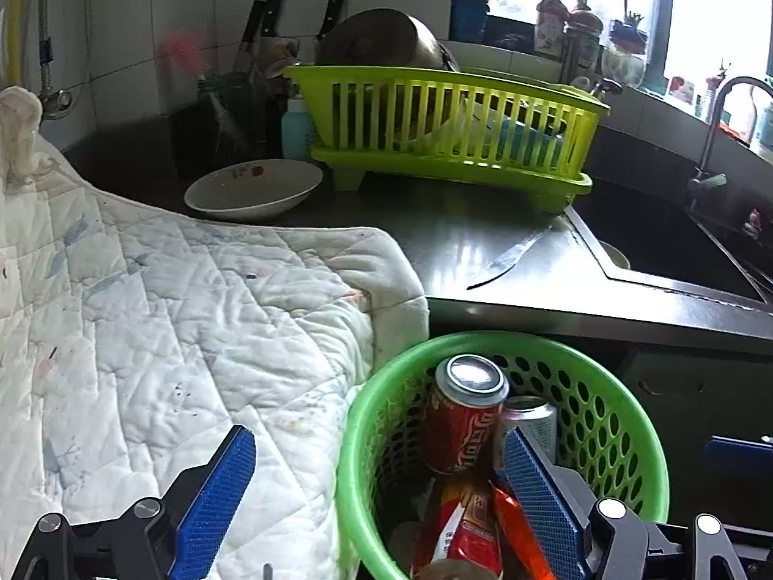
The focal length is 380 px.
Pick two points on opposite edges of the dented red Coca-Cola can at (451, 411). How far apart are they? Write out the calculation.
Physical size ≈ 6.3 cm
Endpoints: (426, 404), (495, 425)
Size in pixels = √((495 − 426)² + (425 − 404)²) = 72 px
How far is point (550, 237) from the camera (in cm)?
43.7
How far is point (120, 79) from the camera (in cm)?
42.5
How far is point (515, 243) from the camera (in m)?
0.416
